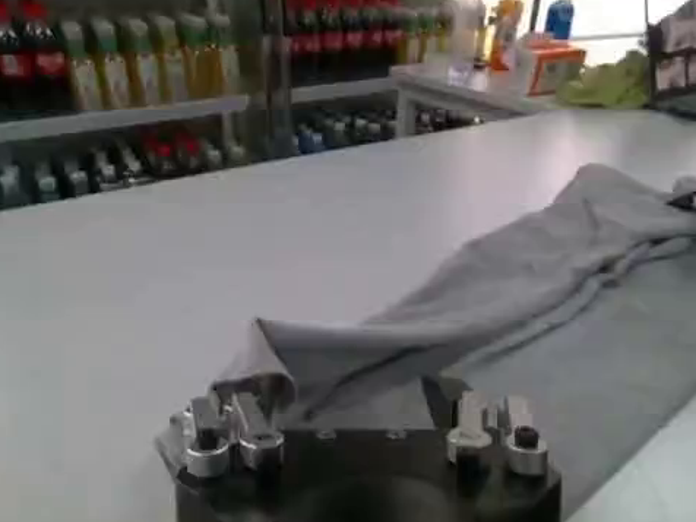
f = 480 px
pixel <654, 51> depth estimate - 0.953 m.
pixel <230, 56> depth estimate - 1.280 m.
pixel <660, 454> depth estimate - 0.260 m.
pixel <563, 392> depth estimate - 0.294 m.
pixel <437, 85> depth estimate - 1.226 m.
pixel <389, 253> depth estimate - 0.441 m.
